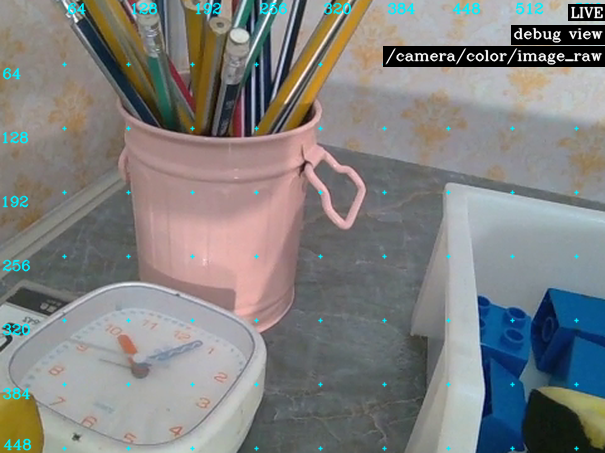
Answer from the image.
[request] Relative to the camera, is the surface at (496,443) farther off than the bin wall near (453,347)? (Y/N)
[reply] Y
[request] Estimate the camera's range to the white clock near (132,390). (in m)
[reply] Roughly 0.180 m
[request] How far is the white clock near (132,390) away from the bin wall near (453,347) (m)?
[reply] Roughly 0.116 m
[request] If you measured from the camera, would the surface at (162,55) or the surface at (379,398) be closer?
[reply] The surface at (162,55)
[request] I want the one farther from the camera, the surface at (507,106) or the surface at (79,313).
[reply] The surface at (507,106)
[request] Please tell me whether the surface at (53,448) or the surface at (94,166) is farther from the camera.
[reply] The surface at (94,166)
